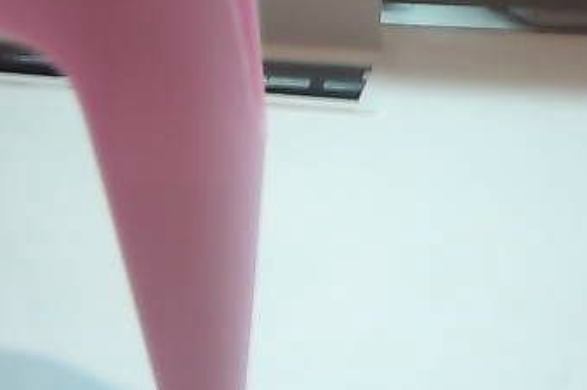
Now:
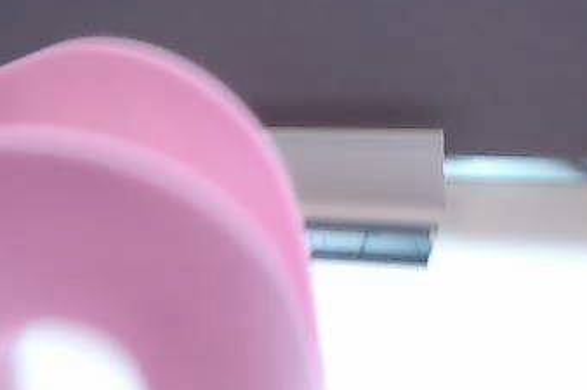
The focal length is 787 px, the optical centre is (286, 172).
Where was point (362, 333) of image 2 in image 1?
[295, 154]
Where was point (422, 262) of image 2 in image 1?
[355, 98]
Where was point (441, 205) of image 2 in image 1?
[378, 49]
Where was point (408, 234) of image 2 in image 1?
[349, 76]
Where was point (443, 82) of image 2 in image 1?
out of view
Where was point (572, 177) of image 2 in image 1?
[507, 28]
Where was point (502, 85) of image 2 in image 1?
out of view
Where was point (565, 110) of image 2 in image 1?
out of view
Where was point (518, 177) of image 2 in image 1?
[456, 27]
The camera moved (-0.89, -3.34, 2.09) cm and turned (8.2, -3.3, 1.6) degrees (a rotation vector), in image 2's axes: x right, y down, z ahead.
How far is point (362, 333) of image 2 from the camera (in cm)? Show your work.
Match in image 1: (295, 154)
Lens distortion: small
Without the rotation = (295, 154) rotated by (-8.2, 3.3, -1.6) degrees = (342, 266)
Disparity in y = 266 - 333 = -67 px
Pixels from centre = 266 - 172 = 94 px
Depth = (focal length * move down - pixels from centre * move ahead) / disparity = (787 * (-3.34) - 94 * 2.09) / (-67) = (-2628.58 - 196.46) / (-67) = -2825.04 / (-67) = 42.2 cm
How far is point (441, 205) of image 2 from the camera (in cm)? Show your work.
Match in image 1: (378, 49)
Lens distortion: small
Without the rotation = (378, 49) rotated by (-8.2, 3.3, -1.6) degrees = (421, 159)
Disparity in y = 159 - 205 = -46 px
Pixels from centre = 159 - 172 = -13 px
Depth = (focal length * move down - pixels from centre * move ahead) / disparity = (787 * (-3.34) - (-13) * 2.09) / (-46) = (-2628.58 - (-27.17)) / (-46) = -2601.41 / (-46) = 56.6 cm
